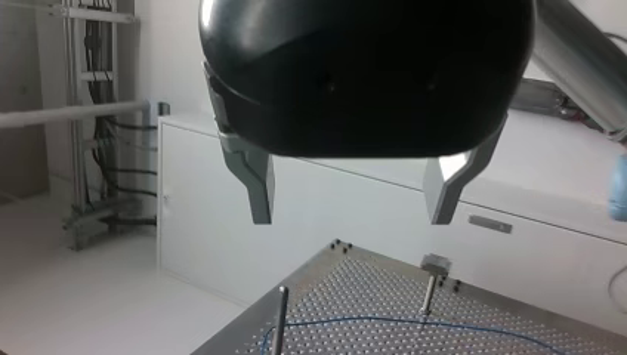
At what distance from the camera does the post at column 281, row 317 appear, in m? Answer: 0.53 m or so.
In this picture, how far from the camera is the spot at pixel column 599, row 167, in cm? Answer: Looks like 139 cm.
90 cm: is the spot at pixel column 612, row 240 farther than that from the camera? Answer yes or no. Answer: Yes
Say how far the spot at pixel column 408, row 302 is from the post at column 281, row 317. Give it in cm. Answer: Looks like 36 cm.
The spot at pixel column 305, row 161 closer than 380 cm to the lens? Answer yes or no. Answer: Yes
